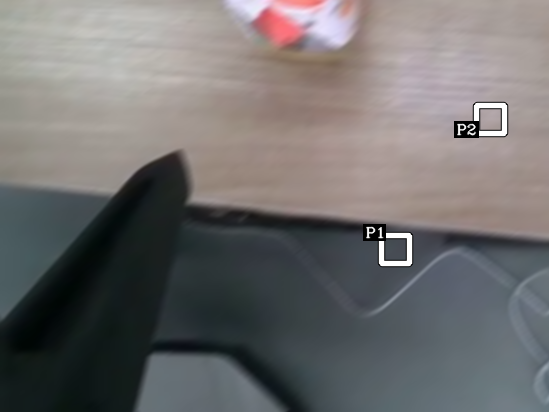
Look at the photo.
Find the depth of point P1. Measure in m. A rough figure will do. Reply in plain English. Close to 0.96 metres.
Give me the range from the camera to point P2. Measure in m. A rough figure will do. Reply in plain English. Around 0.29 metres.
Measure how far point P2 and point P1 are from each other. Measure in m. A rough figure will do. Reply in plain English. My estimate is 0.68 metres.
